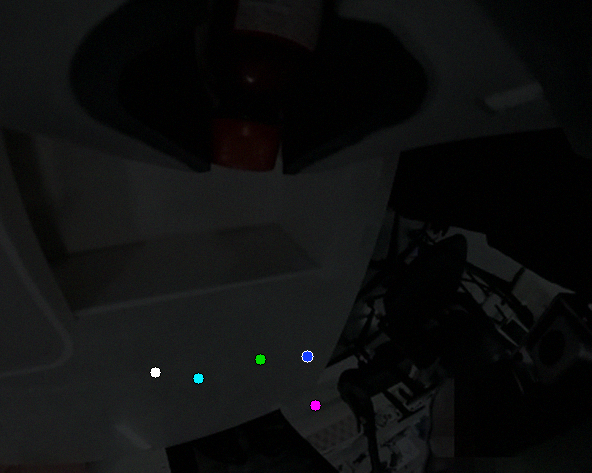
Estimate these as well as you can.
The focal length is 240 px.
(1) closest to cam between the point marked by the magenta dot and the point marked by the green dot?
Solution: point marked by the green dot
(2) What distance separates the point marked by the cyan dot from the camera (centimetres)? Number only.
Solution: 24.4
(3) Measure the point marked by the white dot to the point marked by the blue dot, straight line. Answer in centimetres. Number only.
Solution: 22.5
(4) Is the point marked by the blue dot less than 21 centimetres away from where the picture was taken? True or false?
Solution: False
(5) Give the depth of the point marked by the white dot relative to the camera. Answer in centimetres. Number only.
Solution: 20.6
